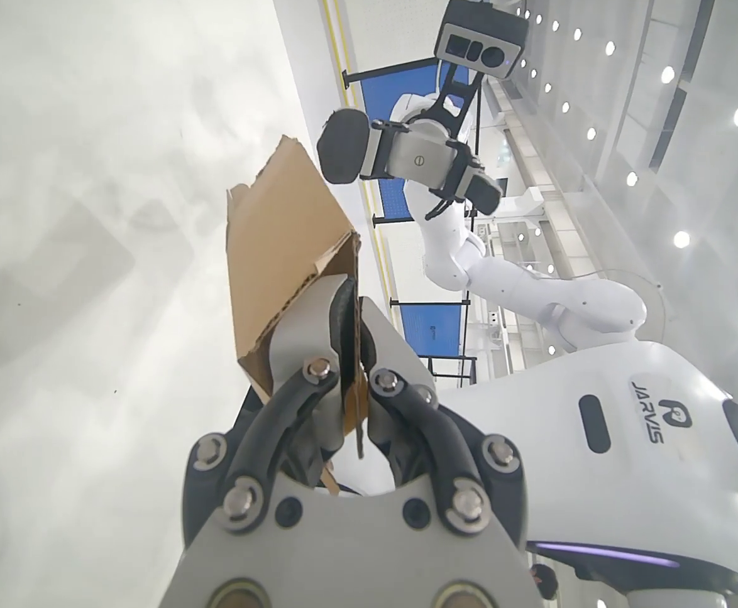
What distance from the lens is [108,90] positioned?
221mm

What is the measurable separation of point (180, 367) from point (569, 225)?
6.341 meters

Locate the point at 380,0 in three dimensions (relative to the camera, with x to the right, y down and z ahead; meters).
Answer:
(0.097, -2.361, 2.185)

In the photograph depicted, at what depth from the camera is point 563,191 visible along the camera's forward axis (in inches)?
213.31

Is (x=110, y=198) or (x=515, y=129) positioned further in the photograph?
(x=515, y=129)

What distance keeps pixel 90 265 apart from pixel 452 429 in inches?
11.10

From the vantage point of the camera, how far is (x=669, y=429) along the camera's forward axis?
303mm

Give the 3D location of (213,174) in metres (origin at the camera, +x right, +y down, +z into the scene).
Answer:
(-0.188, -0.156, 0.349)

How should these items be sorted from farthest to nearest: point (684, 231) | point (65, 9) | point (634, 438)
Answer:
point (684, 231) → point (634, 438) → point (65, 9)

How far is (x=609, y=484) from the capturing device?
308mm

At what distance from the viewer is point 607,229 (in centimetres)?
471.7

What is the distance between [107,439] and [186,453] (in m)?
0.100

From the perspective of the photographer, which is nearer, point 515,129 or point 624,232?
point 624,232

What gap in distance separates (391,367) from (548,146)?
283.29 inches

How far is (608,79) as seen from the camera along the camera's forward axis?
14.176 feet

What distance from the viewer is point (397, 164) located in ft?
0.900

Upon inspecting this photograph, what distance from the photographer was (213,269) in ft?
1.159

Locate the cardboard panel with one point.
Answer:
[275, 260]
